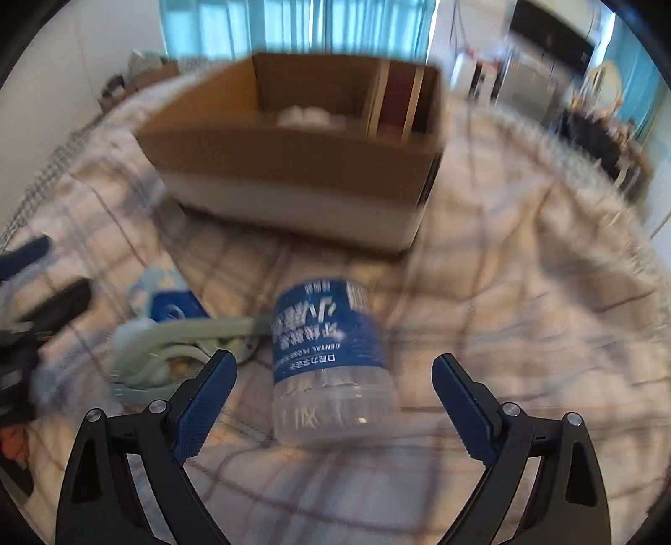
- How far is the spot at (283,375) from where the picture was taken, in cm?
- 11.0 cm
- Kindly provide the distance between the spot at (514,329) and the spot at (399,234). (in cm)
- 9.8 cm
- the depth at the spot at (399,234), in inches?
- 6.2 in
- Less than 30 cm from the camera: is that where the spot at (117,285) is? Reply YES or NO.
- YES
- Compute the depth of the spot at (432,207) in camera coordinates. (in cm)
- 20.3 cm
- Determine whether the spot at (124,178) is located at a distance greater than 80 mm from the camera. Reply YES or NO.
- YES
